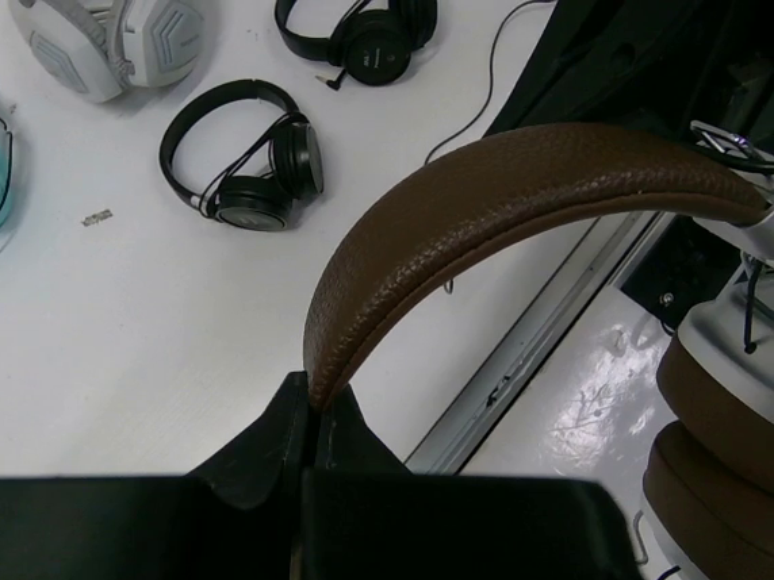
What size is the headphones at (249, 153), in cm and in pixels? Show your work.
True size ≈ 14.2 cm
Edges: (195, 207), (297, 106)
Apparent size = √((297 - 195)² + (207 - 106)²) = 144 px
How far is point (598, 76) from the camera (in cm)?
15.9
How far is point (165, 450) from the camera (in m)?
0.48
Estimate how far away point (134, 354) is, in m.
0.50
